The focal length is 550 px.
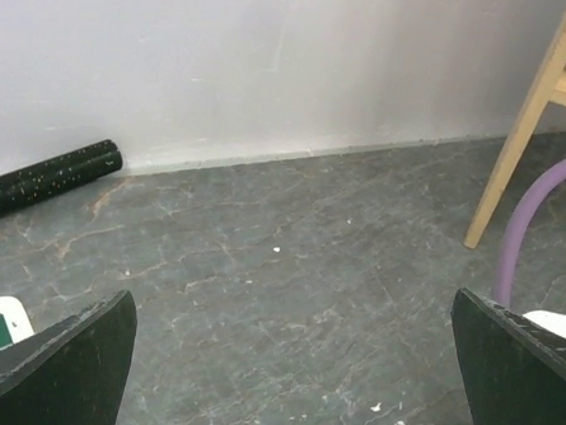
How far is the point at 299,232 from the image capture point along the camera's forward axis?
62.6 cm

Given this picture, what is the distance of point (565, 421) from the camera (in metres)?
0.085

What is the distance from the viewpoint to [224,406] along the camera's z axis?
466 millimetres

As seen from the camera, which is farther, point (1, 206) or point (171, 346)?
point (1, 206)

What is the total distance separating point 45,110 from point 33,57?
2.45 inches

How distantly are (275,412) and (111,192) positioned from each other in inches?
12.89

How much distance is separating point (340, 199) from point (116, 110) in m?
0.282

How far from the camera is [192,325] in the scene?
0.524 metres

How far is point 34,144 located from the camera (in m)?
0.648

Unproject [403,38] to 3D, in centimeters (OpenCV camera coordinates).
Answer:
(15.0, -21.4, 68.5)

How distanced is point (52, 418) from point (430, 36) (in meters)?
0.686

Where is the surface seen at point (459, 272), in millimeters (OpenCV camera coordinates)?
(196, 67, 601)

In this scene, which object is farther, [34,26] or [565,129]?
[565,129]

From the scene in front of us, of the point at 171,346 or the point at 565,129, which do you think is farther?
the point at 565,129

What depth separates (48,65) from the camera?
1.946 feet

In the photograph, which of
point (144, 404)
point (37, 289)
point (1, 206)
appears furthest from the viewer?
point (1, 206)

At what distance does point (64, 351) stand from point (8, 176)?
1.818ft

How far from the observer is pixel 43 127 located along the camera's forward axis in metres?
0.638

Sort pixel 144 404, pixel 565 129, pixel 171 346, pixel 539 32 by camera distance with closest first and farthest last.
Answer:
1. pixel 144 404
2. pixel 171 346
3. pixel 539 32
4. pixel 565 129

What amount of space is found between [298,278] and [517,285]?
0.243 m

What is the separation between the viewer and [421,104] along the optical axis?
2.502 ft

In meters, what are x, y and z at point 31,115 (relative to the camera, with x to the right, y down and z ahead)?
(-0.280, -0.108, 0.625)

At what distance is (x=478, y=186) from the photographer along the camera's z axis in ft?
2.347
